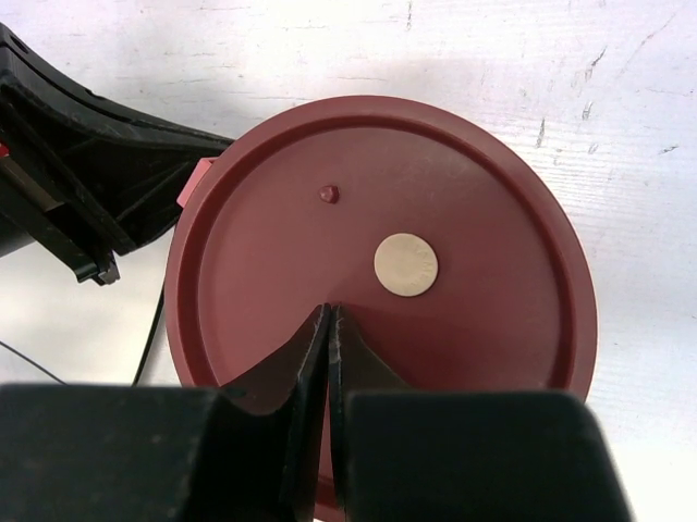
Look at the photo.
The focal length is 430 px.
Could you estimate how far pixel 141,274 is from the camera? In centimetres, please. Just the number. 32.4
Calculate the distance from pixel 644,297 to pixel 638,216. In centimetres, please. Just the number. 4.4
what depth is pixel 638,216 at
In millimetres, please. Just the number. 229
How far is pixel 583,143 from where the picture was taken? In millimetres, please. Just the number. 232
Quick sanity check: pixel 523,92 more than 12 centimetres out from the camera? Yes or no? yes
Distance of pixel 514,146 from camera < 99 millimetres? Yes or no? no
